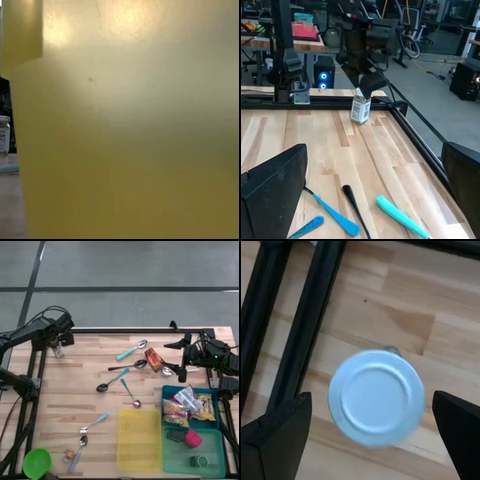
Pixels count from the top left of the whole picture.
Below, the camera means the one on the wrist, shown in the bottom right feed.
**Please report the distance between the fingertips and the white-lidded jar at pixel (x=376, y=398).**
Approximately 0.013 m.

